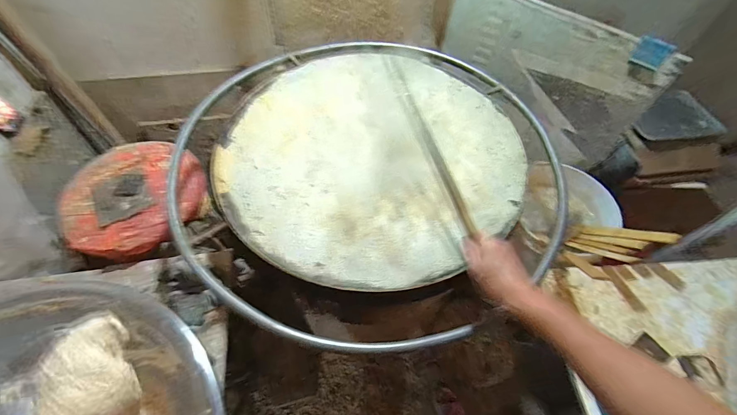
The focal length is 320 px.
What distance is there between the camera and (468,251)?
0.480 m

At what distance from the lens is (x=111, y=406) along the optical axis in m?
0.336

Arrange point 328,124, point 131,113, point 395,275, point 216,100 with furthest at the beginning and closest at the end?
1. point 131,113
2. point 216,100
3. point 328,124
4. point 395,275

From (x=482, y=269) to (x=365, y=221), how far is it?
0.219m

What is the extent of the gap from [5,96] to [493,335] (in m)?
1.514

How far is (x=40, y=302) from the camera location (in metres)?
0.535

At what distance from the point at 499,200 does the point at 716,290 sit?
0.563m

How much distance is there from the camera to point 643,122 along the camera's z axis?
1.231 m

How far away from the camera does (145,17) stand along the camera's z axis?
2.998 ft

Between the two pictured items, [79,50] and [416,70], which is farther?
[79,50]

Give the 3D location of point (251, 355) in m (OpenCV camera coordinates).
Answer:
(-0.430, 0.545, 1.169)

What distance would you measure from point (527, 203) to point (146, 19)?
1.228 meters

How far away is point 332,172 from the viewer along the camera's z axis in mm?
626

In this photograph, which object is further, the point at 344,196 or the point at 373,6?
the point at 373,6

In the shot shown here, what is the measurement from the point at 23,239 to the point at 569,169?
136.9cm

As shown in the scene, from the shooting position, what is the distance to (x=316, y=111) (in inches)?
28.52

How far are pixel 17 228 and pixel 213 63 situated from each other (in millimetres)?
658

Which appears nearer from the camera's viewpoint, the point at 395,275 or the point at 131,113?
the point at 395,275

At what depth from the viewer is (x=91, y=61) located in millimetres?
933

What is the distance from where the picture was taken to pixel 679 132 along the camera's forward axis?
115.1cm

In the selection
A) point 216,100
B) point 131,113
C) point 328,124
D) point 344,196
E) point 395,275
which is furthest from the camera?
point 131,113

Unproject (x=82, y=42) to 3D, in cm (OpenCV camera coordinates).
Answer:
(-80.9, -46.5, 89.8)

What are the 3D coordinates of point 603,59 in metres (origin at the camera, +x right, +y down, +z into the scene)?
(0.603, -0.380, 0.816)
